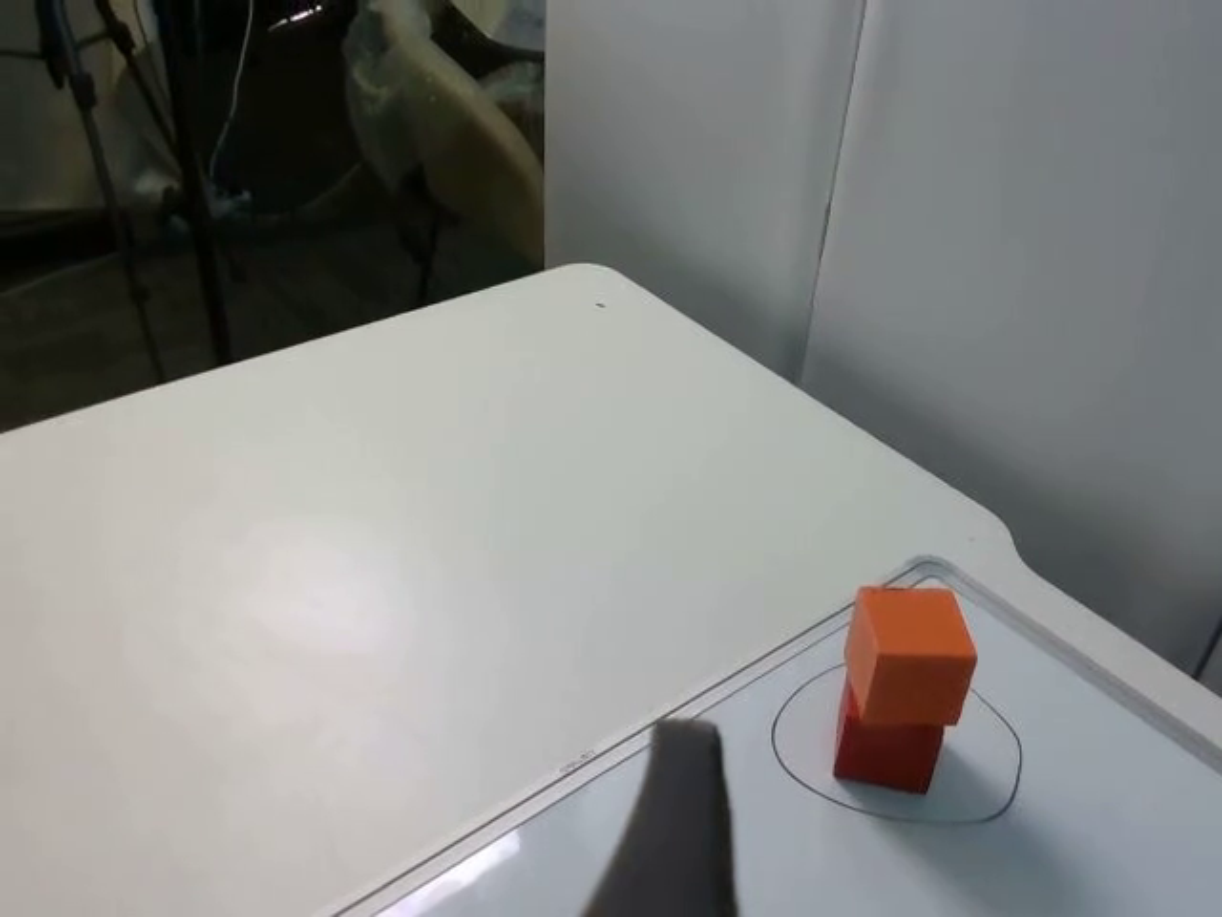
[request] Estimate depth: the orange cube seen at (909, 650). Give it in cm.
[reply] 56.2 cm
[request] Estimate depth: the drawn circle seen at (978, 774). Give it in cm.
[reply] 63.4 cm
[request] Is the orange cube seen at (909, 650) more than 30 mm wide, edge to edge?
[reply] yep
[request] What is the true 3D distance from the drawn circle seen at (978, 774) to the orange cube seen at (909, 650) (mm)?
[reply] 119 mm
